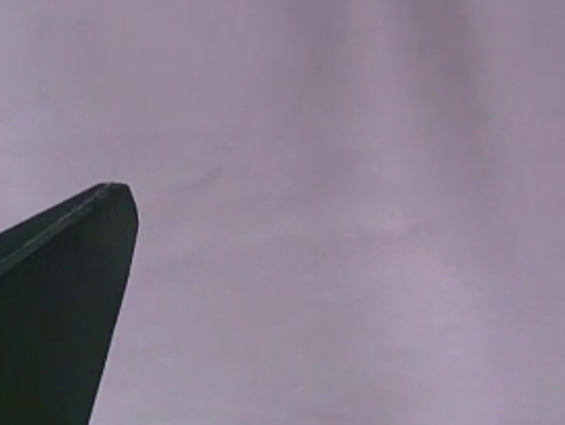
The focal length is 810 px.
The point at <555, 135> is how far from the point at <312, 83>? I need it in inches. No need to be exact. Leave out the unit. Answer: 3
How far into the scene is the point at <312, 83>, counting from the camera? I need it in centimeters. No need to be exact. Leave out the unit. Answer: 29
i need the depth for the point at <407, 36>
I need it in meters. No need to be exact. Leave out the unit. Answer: 0.28
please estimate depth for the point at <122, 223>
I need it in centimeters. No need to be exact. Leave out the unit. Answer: 15
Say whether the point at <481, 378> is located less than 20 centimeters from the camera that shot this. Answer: No.
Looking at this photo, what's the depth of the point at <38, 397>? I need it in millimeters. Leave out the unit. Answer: 118
